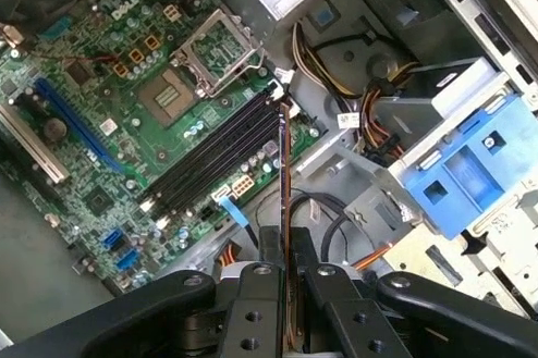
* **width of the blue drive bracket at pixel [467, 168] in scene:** 4.4 cm
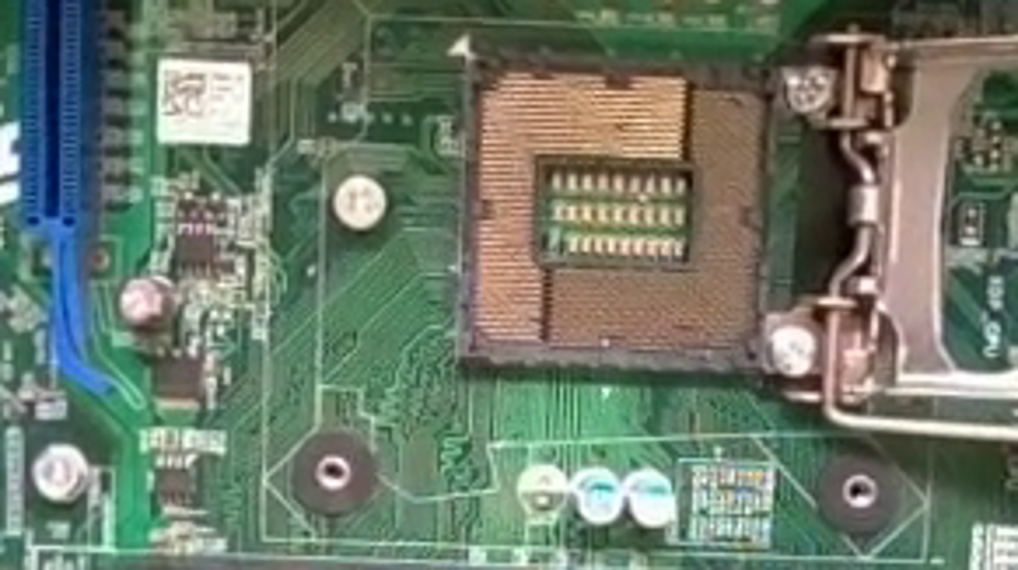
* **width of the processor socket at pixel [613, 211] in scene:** 4.1 cm
